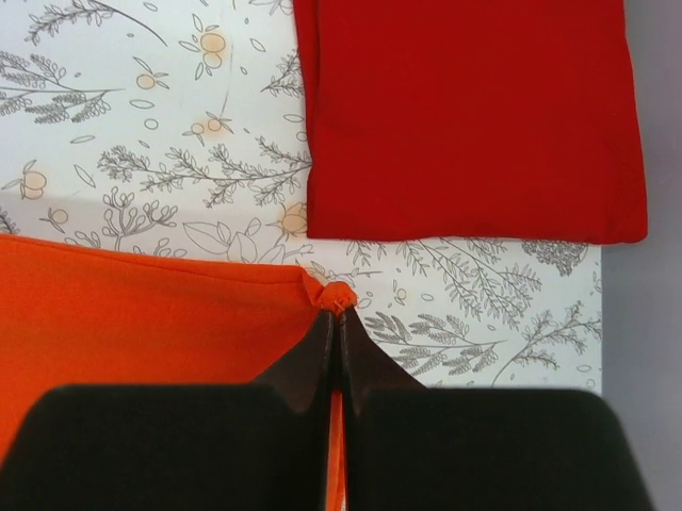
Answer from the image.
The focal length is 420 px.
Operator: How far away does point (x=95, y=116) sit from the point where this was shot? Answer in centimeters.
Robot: 21
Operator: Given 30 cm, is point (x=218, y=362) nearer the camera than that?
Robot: yes
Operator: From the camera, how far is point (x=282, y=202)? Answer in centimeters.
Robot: 23
